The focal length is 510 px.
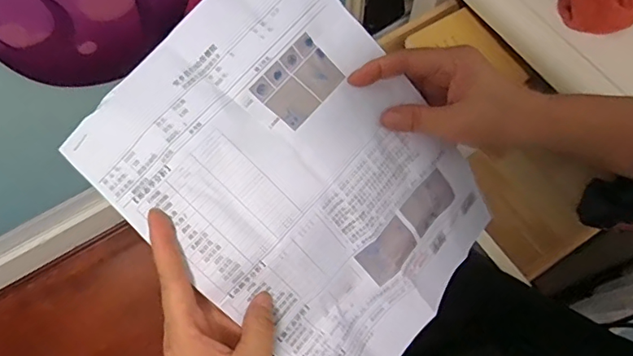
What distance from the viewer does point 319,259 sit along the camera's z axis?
35.7 centimetres

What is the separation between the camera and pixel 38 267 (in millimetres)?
1047

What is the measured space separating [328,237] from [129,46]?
56.9 centimetres

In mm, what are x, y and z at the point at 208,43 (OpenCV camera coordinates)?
(-73, -90, 339)

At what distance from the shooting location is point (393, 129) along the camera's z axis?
1.221ft

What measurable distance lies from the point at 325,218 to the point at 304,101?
8.2 cm

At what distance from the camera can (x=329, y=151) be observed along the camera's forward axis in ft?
1.150

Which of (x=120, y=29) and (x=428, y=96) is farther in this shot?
(x=120, y=29)

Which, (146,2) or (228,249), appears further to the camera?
(146,2)

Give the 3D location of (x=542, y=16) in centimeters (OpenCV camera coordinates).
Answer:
(33.6, -24.1, 76.8)

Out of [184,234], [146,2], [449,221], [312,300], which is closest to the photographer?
[184,234]

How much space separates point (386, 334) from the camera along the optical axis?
396mm

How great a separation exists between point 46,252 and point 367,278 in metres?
0.905

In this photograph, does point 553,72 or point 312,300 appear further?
point 553,72

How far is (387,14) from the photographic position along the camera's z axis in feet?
4.096

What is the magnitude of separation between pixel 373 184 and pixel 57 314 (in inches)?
36.11

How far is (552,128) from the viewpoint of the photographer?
35.1 centimetres

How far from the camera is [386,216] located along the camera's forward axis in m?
0.375

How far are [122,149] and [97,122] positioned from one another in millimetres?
24

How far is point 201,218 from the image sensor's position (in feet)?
1.067

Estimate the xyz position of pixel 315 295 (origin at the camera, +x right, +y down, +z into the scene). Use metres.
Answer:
(-0.001, 0.083, 0.362)

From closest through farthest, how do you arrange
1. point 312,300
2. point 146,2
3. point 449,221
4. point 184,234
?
point 184,234
point 312,300
point 449,221
point 146,2

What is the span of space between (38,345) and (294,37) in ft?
3.143
